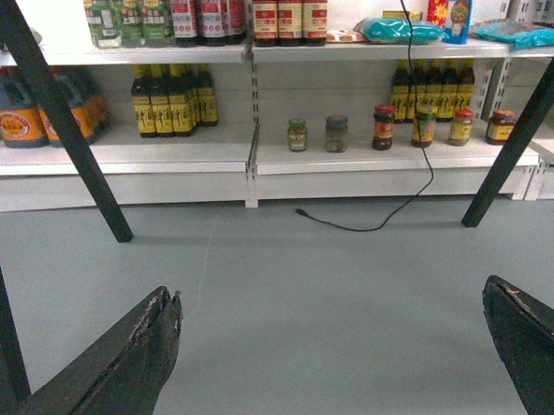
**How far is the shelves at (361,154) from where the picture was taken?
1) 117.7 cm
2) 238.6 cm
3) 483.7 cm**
1

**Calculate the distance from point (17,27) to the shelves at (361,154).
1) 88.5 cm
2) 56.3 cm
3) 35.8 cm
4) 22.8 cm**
1

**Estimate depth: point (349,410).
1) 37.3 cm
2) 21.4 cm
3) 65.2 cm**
3

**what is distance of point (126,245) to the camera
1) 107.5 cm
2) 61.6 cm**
1

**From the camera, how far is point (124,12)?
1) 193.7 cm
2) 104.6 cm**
2

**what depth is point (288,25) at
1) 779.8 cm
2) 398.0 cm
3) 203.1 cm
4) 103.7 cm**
4

